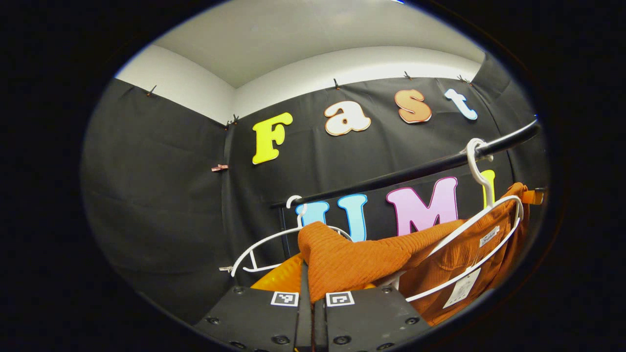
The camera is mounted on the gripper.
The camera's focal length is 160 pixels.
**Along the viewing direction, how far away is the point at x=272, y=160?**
about 825 millimeters

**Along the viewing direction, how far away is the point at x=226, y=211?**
about 820 millimeters

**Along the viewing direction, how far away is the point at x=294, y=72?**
about 1667 millimeters

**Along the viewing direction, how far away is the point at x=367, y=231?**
about 571 millimeters

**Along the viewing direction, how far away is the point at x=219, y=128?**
about 1029 millimeters

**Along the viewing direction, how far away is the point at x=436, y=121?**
about 558 millimeters

